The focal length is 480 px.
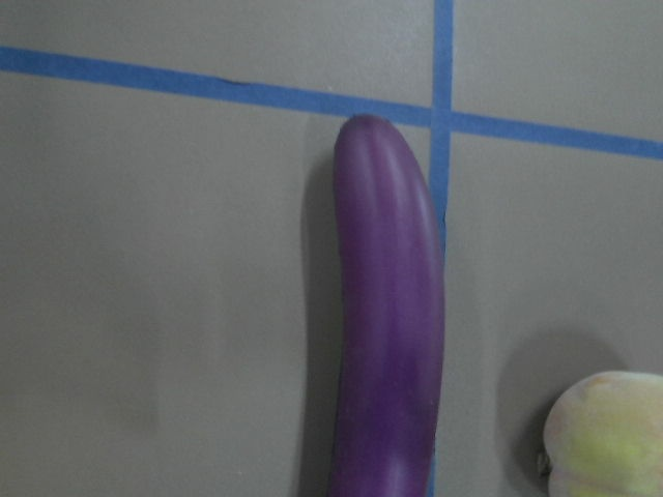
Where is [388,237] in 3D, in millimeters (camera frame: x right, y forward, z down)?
(22, 180, -5)

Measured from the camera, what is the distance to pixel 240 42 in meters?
0.207

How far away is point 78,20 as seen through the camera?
0.193m

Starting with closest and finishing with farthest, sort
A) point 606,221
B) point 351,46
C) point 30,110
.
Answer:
point 30,110 → point 351,46 → point 606,221

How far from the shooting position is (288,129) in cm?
20.9

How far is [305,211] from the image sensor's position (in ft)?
0.684

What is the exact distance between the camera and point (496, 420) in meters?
0.221

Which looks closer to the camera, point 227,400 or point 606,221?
point 227,400

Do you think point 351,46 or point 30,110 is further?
point 351,46

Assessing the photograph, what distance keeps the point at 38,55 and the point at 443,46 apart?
0.573 ft

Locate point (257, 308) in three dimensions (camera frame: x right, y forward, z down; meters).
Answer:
(-0.031, 0.202, 0.024)

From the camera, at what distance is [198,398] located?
194 mm

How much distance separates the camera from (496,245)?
0.746 feet

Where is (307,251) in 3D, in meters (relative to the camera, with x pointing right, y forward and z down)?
(-0.011, 0.208, 0.000)

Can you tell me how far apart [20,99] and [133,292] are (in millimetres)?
87

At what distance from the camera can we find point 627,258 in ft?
0.796

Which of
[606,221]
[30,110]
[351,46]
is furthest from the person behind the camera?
[606,221]

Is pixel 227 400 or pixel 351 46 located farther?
pixel 351 46

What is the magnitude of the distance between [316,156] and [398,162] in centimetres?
4.2

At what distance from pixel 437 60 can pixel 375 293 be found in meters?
0.121

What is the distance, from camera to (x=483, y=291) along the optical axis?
22.4 centimetres

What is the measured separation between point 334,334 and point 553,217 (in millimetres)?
123

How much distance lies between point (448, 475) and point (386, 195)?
0.130 meters
